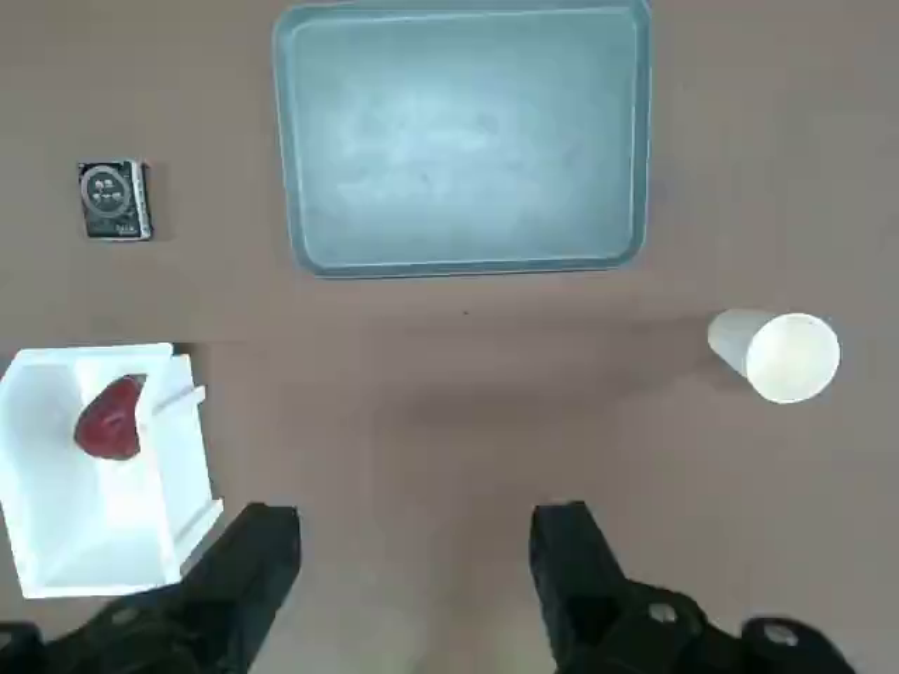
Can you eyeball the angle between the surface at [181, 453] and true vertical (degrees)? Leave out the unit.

4

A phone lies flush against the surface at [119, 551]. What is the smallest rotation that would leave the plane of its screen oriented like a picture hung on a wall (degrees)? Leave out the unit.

4

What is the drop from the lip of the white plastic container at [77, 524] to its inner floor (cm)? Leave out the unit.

10.6

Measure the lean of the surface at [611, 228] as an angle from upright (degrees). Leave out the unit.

90

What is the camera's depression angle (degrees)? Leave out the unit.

78

